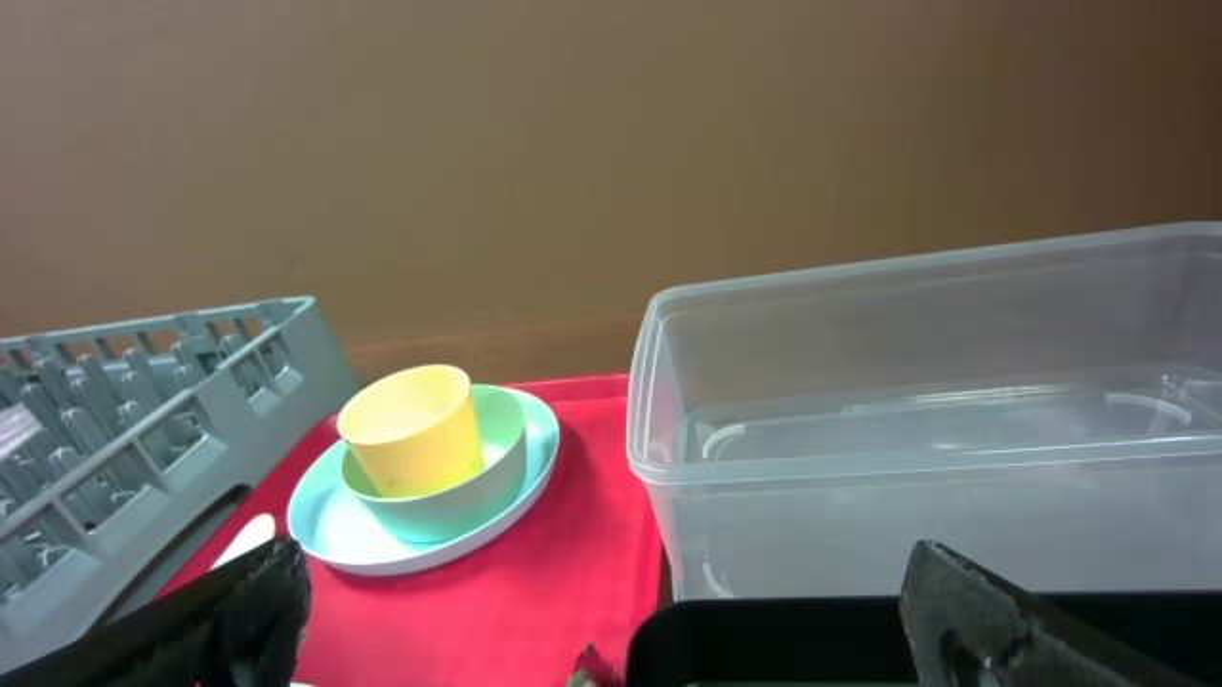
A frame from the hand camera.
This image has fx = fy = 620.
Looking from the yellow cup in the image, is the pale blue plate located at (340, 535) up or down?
Down
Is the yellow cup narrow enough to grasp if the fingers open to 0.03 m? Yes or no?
No
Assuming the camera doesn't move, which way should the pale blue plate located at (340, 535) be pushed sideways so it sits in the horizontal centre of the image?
Right
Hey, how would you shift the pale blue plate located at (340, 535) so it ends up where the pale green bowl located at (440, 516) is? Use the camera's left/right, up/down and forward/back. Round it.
Right by 0.07 m / up by 0.02 m / back by 0.04 m
